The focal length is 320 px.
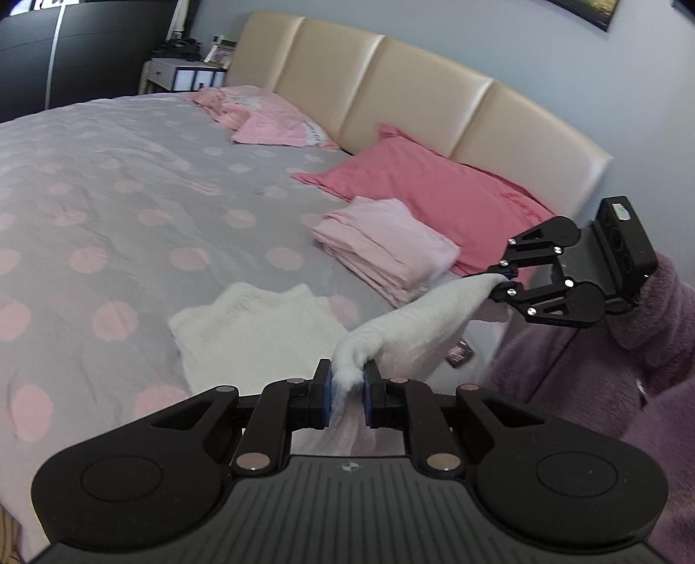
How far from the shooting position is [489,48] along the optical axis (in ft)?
2.765

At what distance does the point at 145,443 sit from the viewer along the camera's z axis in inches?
2.25

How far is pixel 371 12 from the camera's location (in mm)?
1019

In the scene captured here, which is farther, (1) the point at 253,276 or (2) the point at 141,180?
(2) the point at 141,180

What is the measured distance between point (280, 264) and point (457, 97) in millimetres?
859

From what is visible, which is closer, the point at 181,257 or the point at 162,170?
the point at 181,257

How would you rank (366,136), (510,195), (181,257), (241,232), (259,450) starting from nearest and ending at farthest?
1. (259,450)
2. (181,257)
3. (241,232)
4. (510,195)
5. (366,136)

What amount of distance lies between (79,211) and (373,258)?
0.615 metres

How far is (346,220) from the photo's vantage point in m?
0.662

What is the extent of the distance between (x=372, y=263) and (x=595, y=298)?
0.415 meters

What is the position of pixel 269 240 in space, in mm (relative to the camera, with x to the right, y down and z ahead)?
(-160, -100, 630)

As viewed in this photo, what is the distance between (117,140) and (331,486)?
1.108 m

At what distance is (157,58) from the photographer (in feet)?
4.691

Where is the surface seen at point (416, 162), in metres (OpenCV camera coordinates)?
(0.206, -0.392, 0.925)

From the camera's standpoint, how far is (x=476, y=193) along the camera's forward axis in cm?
86.4

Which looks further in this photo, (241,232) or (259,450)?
(241,232)

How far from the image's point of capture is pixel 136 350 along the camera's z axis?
34.7 centimetres

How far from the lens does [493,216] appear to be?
83.0cm

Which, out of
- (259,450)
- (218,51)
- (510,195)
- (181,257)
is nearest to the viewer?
(259,450)

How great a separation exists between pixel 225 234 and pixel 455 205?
606 millimetres

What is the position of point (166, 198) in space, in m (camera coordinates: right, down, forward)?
(-0.399, -0.201, 0.607)

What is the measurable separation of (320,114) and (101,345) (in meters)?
1.272

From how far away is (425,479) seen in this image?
0.054 m
